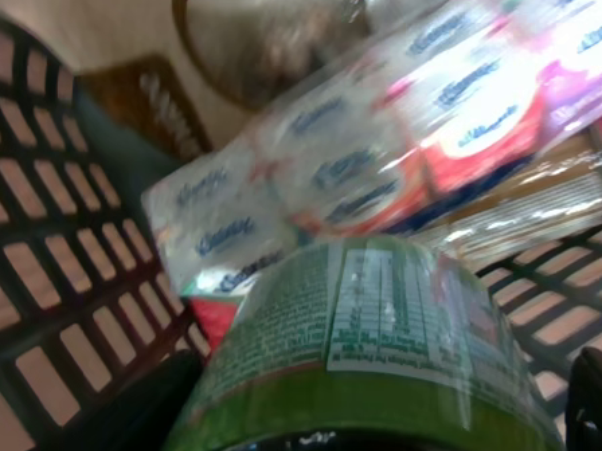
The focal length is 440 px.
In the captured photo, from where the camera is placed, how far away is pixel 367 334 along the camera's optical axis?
6.1 cm

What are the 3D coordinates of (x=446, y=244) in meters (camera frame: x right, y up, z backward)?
(0.076, -0.010, -0.221)

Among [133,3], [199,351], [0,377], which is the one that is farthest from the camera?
[199,351]

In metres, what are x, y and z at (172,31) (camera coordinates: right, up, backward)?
(-0.057, 0.087, -0.201)

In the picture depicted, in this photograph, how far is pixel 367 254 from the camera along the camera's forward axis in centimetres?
8.0

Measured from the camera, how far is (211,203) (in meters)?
0.176

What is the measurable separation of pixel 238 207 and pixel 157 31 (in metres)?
0.094

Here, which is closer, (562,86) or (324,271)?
(324,271)

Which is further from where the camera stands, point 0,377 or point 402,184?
point 402,184

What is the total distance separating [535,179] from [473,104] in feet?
0.240

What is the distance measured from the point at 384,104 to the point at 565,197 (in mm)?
115

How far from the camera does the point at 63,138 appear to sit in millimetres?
226

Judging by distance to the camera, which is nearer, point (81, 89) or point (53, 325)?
point (53, 325)

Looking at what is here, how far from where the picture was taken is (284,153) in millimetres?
170

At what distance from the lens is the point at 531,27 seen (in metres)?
0.154

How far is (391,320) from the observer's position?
0.064 metres

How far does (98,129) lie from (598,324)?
269 millimetres

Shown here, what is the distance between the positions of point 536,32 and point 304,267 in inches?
5.48

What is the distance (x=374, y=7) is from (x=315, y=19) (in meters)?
0.029

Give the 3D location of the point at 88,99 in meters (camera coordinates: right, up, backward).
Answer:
(-0.118, 0.070, -0.254)

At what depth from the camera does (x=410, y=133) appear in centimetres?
16.1

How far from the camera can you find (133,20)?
201 mm

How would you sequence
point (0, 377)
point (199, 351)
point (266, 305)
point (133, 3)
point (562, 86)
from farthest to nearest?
point (199, 351) > point (133, 3) > point (562, 86) > point (0, 377) > point (266, 305)
